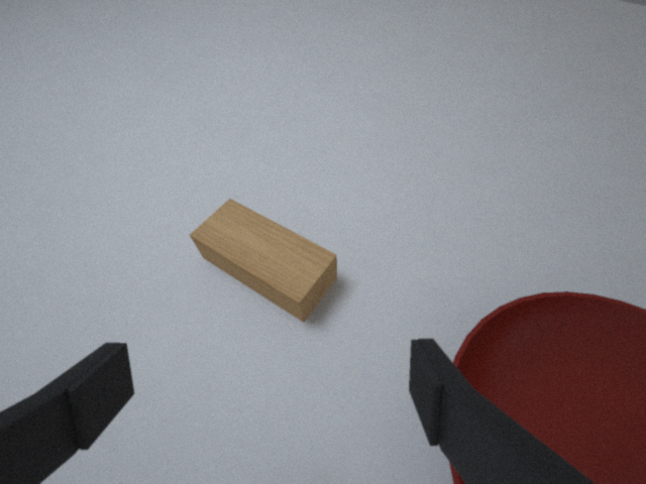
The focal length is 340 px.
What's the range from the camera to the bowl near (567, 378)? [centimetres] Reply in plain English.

The bowl near (567, 378) sits about 22.0 cm away.

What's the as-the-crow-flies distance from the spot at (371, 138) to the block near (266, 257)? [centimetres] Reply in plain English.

About 20.8 cm apart.

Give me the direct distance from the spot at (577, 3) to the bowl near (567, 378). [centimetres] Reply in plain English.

Estimated: 66.2 cm.

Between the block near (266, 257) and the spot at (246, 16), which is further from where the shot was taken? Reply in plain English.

That's the spot at (246, 16).

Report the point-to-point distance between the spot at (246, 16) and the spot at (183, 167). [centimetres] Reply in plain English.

They're about 40.0 cm apart.

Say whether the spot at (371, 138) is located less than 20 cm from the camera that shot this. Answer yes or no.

No.

